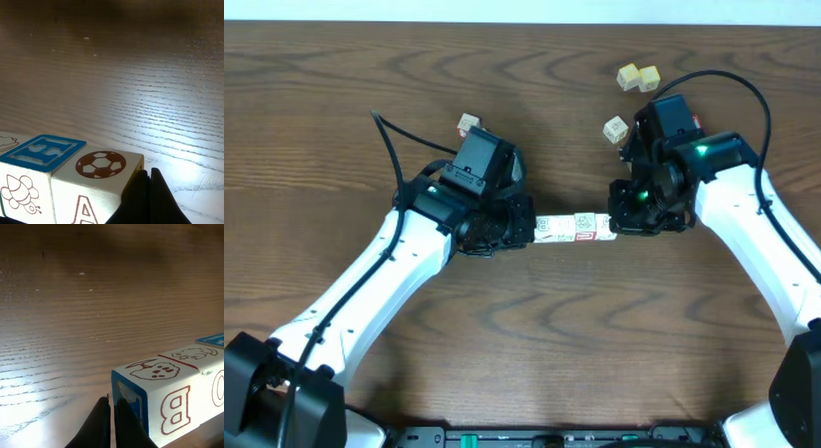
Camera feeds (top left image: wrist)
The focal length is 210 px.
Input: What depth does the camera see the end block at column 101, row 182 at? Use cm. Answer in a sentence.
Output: The end block at column 101, row 182 appears at a camera distance of 8.5 cm.
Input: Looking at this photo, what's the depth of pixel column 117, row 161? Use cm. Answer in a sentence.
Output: Measured from the camera, pixel column 117, row 161 is 9.8 cm away.
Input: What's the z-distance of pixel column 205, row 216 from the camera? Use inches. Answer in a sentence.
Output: The camera sees pixel column 205, row 216 at a depth of 8.8 in.
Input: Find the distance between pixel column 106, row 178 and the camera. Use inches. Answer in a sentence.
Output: Measured from the camera, pixel column 106, row 178 is 3.4 in away.
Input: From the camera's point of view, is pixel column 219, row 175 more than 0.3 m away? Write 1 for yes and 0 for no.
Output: 0
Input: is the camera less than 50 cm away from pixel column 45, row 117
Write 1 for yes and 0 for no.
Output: 1
